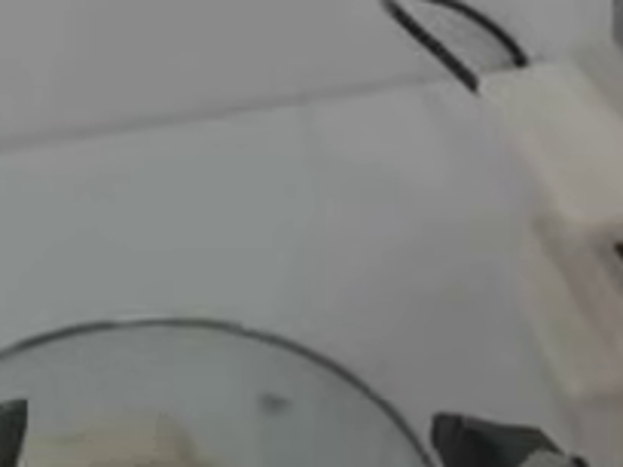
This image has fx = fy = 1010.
[request] camera to the surface at (200, 4) distance pls
Give it in centimeters.
[reply] ~63.2 cm
[request] Which is at less depth: the surface at (178, 410) or the surface at (77, 254)?
[reply] the surface at (178, 410)
[request] depth of the surface at (90, 77)
Give it in centimeters.
[reply] ~64.4 cm
[request] The surface at (413, 276) is it farther from camera than the surface at (306, 44)? (yes/no)
[reply] no
[request] Could you estimate how far the surface at (270, 291) is from the camera (centimeters)?
[reply] ~52.1 cm
[request] Calculate the distance from the surface at (90, 77) to the surface at (270, 291). Give it in centimeters.
[reply] ~21.8 cm
